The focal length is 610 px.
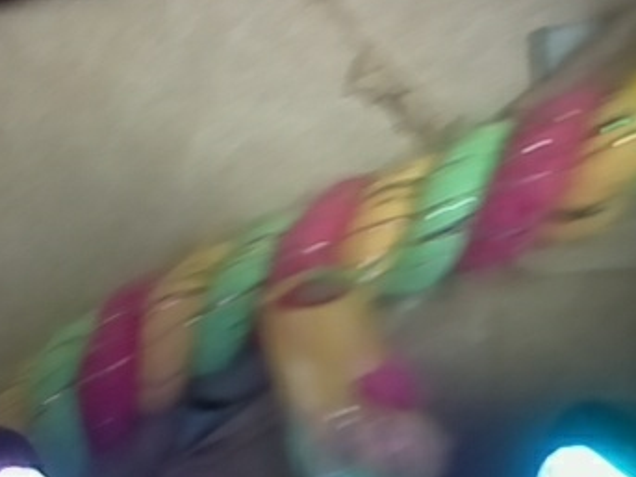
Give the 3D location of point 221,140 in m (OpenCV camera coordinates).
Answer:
(-0.014, -0.015, 0.092)

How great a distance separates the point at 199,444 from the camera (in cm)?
9.1

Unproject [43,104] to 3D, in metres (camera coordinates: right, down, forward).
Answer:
(-0.041, -0.020, 0.089)

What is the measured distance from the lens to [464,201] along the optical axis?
0.244 feet

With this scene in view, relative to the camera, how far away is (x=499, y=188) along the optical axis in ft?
0.240

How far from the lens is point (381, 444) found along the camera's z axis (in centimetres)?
7.2

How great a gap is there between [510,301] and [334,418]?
38 millimetres

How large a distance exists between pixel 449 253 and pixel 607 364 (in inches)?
1.59

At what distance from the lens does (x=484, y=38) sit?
0.307 feet

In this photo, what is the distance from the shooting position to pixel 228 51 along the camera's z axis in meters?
0.091

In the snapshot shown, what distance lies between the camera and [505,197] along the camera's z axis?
0.073m

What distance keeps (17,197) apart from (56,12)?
0.028 meters

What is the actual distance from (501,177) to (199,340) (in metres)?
0.043

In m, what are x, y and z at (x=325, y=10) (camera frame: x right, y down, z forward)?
(0.001, -0.034, 0.092)

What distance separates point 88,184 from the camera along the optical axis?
90 millimetres

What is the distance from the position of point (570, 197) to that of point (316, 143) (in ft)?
0.123

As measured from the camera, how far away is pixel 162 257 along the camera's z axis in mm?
92

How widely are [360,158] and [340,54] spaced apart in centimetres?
1.6
